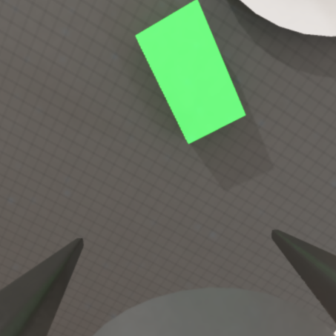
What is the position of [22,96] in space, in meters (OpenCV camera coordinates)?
(-0.124, -0.060, 0.218)

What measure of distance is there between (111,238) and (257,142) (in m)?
0.164

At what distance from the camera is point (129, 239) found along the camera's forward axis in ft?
0.847

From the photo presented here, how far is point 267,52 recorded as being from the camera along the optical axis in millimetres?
215

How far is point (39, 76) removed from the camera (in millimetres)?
214

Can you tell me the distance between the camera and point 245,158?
0.239 metres

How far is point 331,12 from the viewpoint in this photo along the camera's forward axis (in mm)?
196

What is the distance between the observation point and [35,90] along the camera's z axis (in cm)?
21.7

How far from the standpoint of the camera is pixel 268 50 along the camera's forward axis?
215mm

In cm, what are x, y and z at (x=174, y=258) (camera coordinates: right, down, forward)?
(0.6, 9.2, 26.5)

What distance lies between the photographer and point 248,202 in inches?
9.88

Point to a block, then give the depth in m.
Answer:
[190,72], 0.188 m
